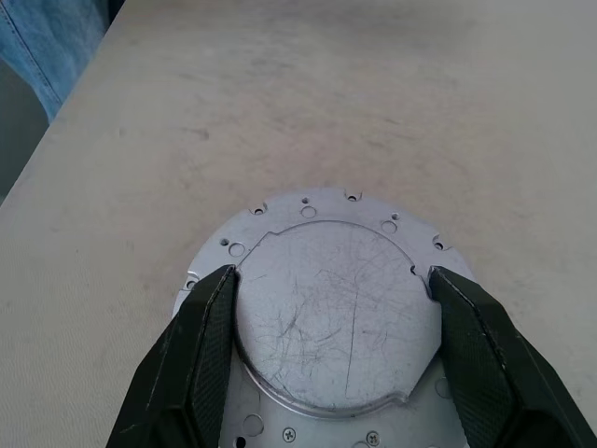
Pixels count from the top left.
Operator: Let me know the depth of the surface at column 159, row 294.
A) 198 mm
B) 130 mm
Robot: B
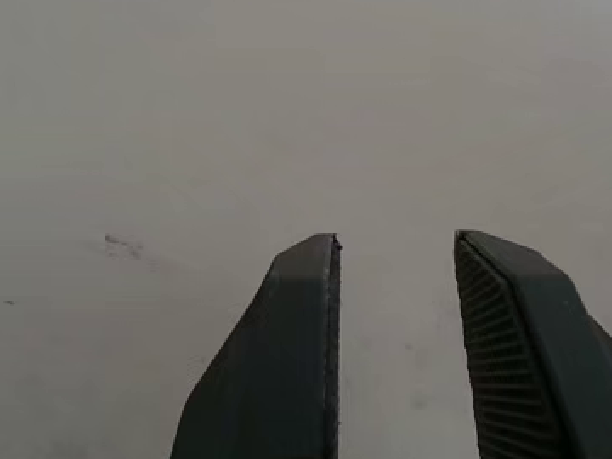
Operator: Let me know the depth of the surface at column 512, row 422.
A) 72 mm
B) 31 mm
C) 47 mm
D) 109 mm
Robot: A
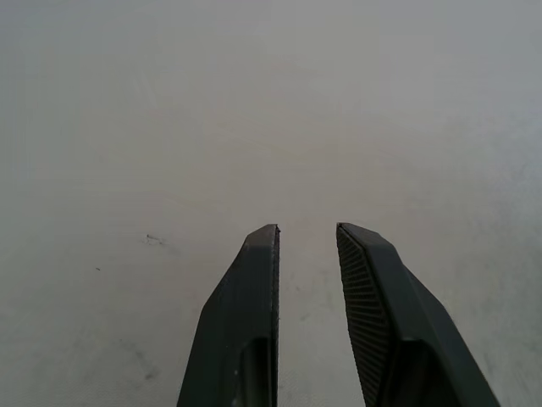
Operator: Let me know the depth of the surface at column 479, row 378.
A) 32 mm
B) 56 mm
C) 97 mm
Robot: B
